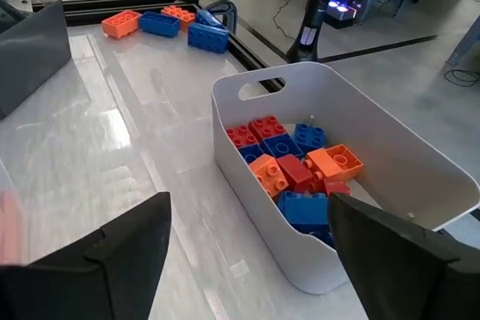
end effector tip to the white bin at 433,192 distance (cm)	20
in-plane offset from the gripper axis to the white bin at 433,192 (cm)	right by 16; down by 5
